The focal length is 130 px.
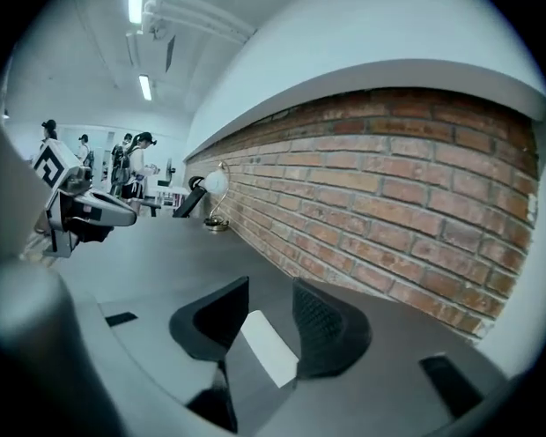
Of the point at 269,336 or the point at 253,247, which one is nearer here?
the point at 269,336

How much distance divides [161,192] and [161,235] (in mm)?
1803

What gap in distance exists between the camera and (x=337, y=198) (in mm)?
386

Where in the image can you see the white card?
[269, 346]

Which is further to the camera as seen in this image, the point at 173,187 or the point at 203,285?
the point at 173,187

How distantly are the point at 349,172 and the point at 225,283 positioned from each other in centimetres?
51.5

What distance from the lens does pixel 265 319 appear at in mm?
292

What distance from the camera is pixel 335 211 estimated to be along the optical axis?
38.9cm

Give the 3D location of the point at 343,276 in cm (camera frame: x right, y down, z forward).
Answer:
(21.3, 17.6, 36.1)

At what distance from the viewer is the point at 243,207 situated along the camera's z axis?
31.39 inches

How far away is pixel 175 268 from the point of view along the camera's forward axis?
376 millimetres

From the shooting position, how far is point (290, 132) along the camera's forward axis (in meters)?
0.534

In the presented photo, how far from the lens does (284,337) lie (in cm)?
25.2

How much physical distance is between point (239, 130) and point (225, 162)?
307 mm

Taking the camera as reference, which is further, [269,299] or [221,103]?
[221,103]

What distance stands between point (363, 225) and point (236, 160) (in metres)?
0.895

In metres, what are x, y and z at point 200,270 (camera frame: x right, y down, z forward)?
(-0.249, 0.182, 0.408)

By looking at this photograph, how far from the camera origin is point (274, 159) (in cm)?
60.6
